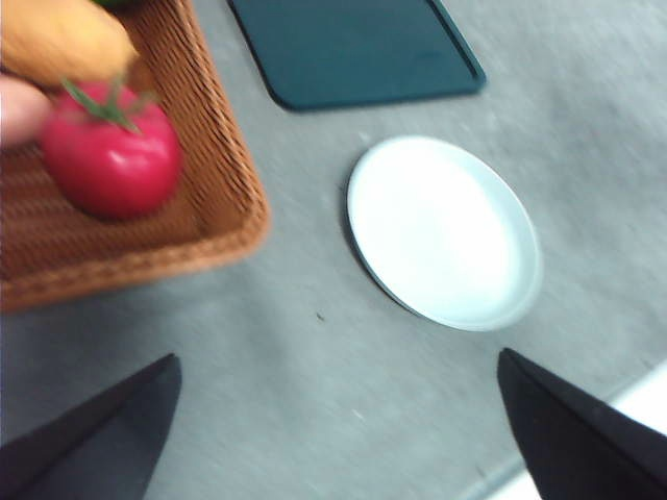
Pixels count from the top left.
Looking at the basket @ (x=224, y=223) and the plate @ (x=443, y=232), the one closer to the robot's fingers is the basket.
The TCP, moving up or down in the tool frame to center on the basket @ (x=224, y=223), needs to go 0.9 inches down.
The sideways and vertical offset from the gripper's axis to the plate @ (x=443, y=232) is 3.6 inches right and 2.5 inches down.
